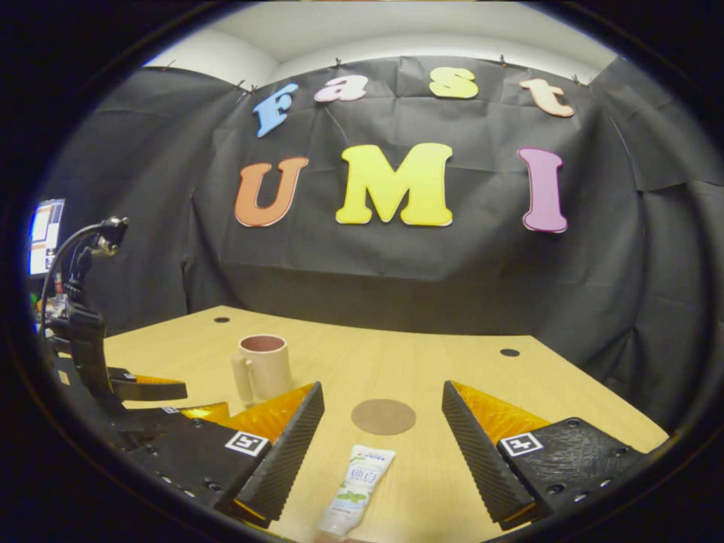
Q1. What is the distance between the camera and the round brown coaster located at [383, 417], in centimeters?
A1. The camera is 29.3 centimeters from the round brown coaster located at [383, 417].

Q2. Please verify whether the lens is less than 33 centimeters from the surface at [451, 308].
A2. No.

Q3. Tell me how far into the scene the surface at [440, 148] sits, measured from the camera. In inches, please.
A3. About 24.9 inches.

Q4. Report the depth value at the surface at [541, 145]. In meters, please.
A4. The surface at [541, 145] sits about 0.518 meters away.

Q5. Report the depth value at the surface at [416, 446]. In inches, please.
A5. About 8.9 inches.

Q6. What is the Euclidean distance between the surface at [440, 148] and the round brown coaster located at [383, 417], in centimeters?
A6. I'd say 78.7 centimeters.

